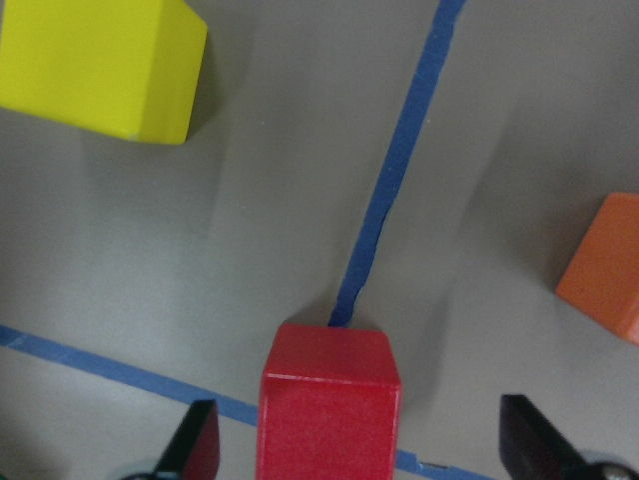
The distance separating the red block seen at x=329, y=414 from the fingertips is 1.1 centimeters.
